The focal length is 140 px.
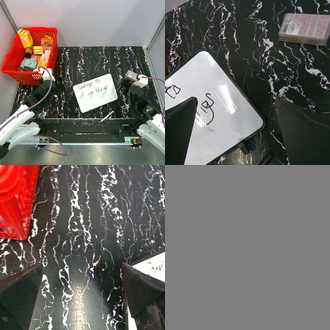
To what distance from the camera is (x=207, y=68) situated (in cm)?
26.1

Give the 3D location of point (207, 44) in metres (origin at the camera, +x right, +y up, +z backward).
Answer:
(-0.137, 0.130, -0.452)

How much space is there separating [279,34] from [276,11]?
10.3cm

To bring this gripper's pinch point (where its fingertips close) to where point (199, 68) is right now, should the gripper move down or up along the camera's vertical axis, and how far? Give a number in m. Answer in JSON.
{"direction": "up", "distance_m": 0.049}

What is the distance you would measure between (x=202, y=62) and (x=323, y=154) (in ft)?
0.79

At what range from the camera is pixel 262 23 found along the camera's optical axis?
16.07 inches

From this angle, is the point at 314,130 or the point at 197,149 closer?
the point at 314,130

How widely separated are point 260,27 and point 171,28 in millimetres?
391

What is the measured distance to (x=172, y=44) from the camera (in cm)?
51.1

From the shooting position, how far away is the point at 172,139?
0.09 meters

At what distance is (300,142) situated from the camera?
0.306 ft

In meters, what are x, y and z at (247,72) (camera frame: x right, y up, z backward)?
(0.000, 0.028, -0.372)

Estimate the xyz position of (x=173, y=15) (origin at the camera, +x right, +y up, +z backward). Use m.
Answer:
(-0.323, 0.296, -0.569)

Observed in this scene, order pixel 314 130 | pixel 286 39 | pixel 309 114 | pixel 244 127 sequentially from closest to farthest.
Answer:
pixel 314 130 → pixel 309 114 → pixel 244 127 → pixel 286 39

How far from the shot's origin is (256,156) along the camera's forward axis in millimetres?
301

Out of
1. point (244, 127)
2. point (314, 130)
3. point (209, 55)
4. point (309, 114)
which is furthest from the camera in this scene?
point (244, 127)

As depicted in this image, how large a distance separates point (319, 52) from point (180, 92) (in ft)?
1.08

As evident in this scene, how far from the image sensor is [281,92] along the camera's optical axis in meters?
0.33

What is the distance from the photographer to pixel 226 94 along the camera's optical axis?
272 millimetres

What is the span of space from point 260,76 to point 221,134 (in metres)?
0.17

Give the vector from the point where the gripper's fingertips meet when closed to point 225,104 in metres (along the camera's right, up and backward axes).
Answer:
(-0.034, -0.025, -0.128)

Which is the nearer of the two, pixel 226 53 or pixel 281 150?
pixel 281 150

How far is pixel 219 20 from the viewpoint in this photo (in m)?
0.47

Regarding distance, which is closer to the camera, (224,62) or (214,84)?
(214,84)

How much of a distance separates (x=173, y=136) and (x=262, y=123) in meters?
0.23

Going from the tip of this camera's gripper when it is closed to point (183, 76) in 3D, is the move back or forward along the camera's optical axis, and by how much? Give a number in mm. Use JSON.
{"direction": "forward", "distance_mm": 114}

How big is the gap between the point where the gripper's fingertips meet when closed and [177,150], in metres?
0.07
